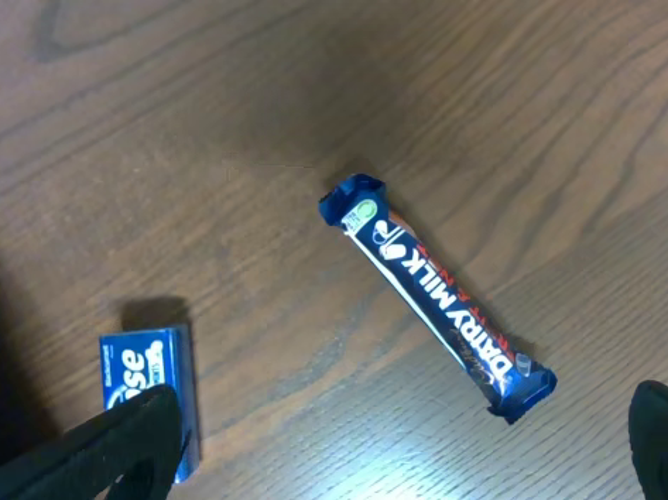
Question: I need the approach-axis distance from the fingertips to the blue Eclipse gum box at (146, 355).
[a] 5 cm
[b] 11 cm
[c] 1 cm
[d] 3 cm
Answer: b

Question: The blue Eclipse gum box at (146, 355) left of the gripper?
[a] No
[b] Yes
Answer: b

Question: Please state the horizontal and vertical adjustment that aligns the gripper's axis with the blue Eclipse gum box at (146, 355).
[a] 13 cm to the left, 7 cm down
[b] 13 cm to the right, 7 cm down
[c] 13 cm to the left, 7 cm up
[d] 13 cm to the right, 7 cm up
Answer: a

